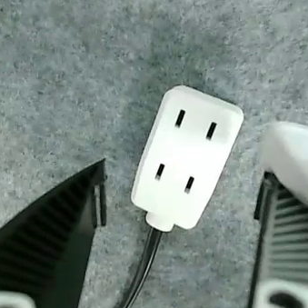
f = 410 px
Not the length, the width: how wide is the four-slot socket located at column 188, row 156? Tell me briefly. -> Looks like 3.2 centimetres.
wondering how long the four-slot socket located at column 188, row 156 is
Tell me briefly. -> Probably 6.1 centimetres.
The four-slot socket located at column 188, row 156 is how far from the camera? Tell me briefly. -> Depth: 16.5 centimetres.
